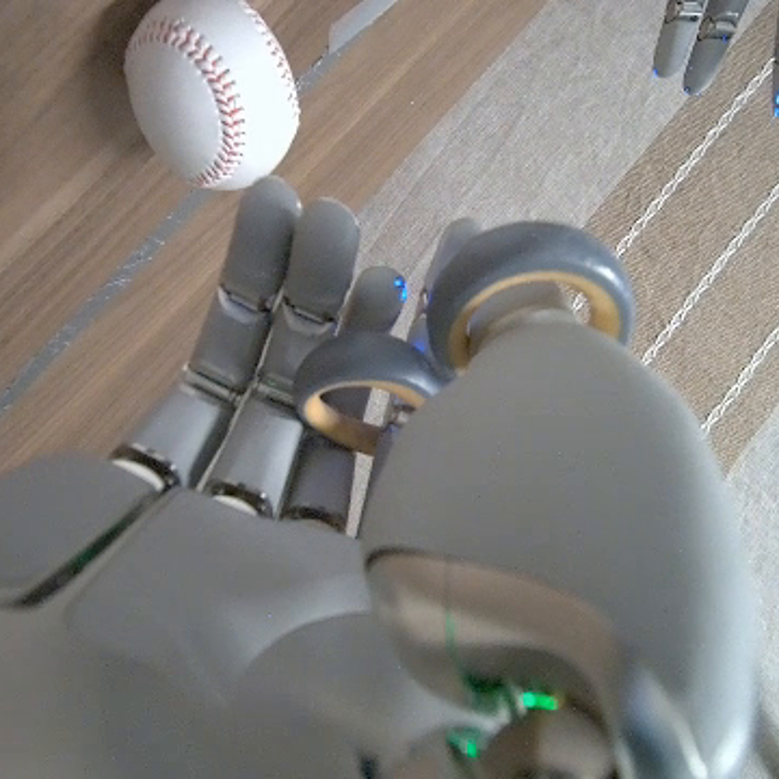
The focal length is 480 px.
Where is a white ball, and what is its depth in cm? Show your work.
Location: (210, 83)
Opposite edges: (130, 95), (295, 95)
Apparent size = 295 − 130 = 165 px
Real size ≈ 6.6 cm
Depth = focal length × real size ÷ apparent size = 480 × 6.6 ÷ 165 = 19.2 cm
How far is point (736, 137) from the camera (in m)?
0.631
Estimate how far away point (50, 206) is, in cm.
23.4
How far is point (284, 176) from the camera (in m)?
0.394
